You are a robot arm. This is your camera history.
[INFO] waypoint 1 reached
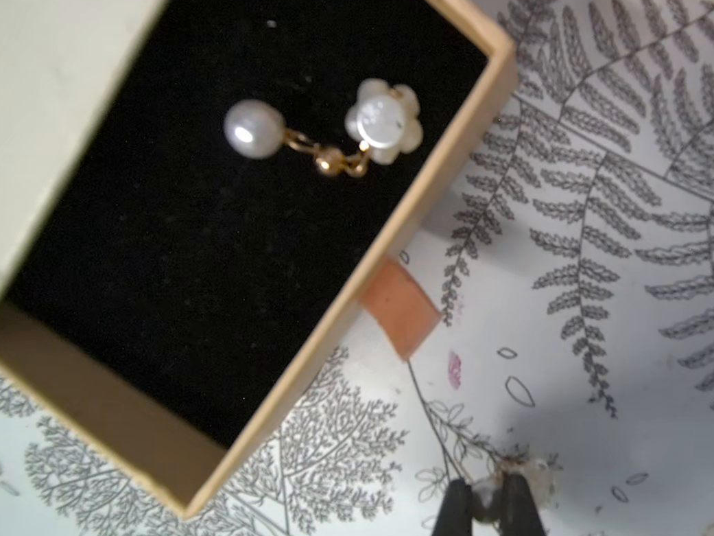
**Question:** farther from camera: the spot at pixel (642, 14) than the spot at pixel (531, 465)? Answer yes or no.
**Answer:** No

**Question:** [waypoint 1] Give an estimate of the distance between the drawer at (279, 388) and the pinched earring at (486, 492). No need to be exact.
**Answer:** 52 mm

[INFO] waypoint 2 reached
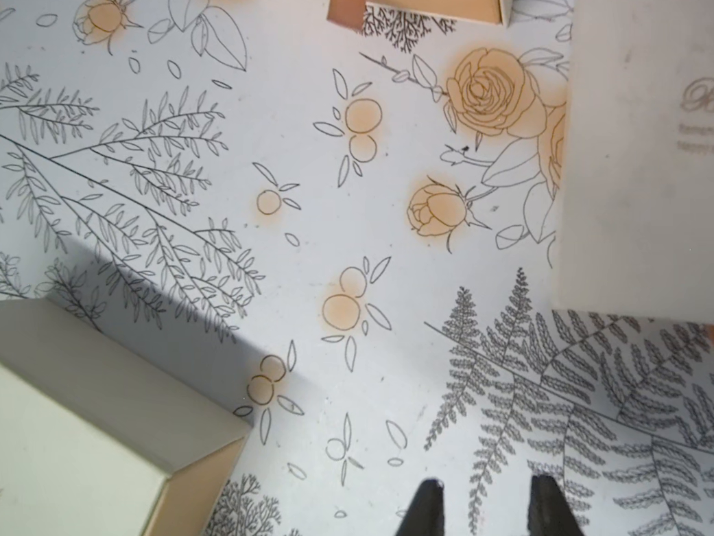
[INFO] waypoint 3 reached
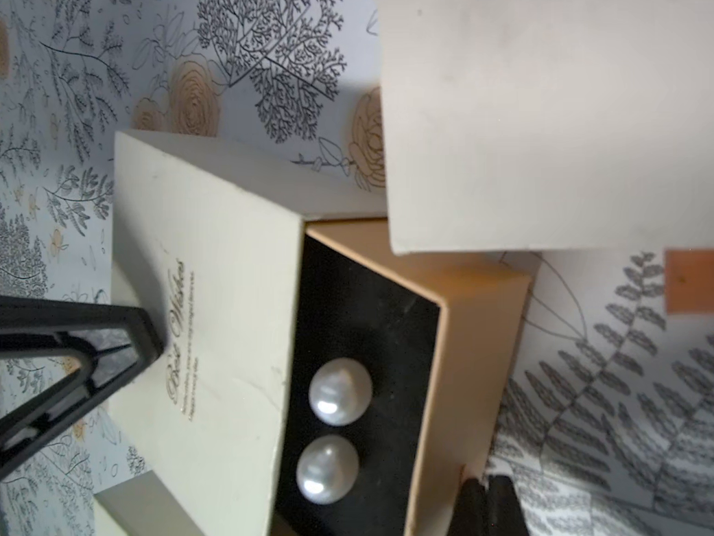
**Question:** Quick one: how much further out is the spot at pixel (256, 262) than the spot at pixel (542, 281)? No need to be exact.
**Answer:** 21 mm

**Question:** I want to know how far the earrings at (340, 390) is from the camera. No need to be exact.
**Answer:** 121 mm

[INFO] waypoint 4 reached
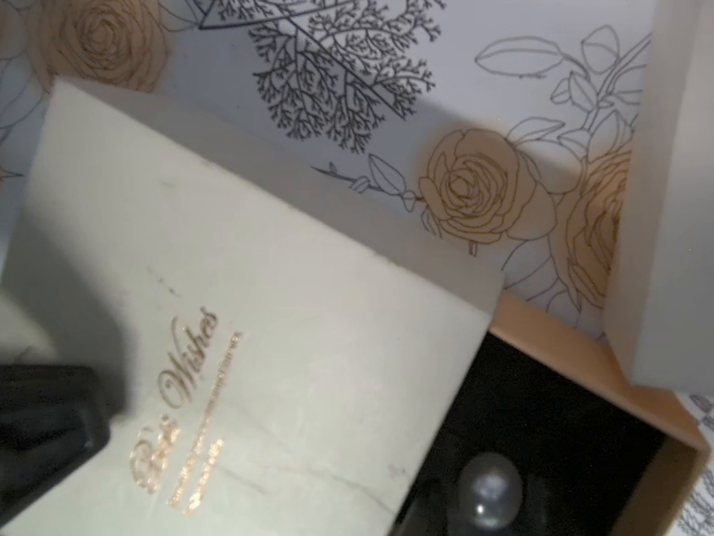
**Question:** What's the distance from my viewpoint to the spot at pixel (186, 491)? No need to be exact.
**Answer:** 111 mm

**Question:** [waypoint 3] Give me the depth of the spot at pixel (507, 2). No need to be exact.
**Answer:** 59 mm

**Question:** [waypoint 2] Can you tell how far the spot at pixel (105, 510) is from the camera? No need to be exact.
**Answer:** 146 mm

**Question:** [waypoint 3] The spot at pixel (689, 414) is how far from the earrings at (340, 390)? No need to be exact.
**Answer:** 79 mm

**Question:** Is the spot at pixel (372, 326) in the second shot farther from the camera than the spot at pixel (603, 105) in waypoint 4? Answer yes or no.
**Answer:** Yes

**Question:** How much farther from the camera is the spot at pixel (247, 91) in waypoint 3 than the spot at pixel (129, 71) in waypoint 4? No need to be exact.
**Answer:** 32 mm

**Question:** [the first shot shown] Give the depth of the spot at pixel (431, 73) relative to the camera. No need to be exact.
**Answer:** 76 mm

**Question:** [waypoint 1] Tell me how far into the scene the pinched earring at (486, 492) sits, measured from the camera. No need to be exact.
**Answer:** 100 mm

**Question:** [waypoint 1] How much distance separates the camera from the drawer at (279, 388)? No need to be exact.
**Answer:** 83 mm

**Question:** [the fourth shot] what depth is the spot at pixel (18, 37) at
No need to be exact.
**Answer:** 150 mm

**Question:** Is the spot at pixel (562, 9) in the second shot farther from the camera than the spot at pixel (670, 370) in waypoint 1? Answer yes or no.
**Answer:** Yes

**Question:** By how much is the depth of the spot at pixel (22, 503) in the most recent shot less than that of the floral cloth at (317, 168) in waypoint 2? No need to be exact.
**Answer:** 59 mm

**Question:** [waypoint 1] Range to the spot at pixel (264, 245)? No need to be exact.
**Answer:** 93 mm

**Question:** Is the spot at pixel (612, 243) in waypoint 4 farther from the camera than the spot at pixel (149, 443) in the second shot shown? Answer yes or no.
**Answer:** No

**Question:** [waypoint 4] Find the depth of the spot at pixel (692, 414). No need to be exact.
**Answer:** 100 mm

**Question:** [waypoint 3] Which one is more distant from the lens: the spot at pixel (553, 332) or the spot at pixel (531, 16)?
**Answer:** The spot at pixel (553, 332)

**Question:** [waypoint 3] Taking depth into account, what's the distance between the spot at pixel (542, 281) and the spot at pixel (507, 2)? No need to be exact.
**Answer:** 55 mm

